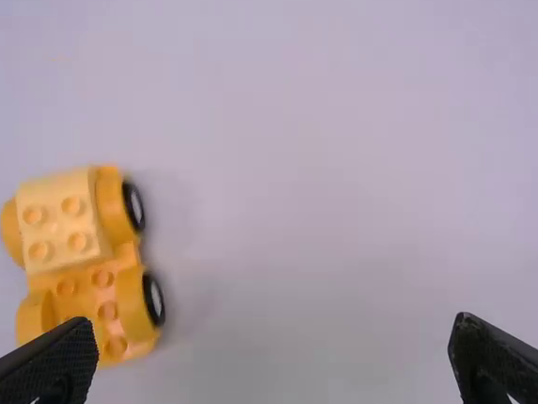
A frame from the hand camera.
> From the fingertips, how far forward (along the gripper axis) is the paler yellow roof block near column 61, row 220 (inches)? No need to be exact. Tell me briefly.
The paler yellow roof block near column 61, row 220: 3 in.
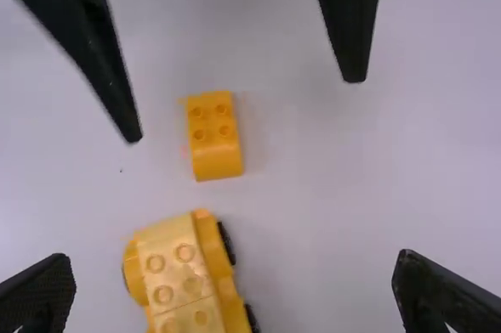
> From the fingertips, how far forward (along the gripper axis) is the small block near column 215, row 135 (inches)? No need to be exact. Tell me briefly.
The small block near column 215, row 135: 5 in.
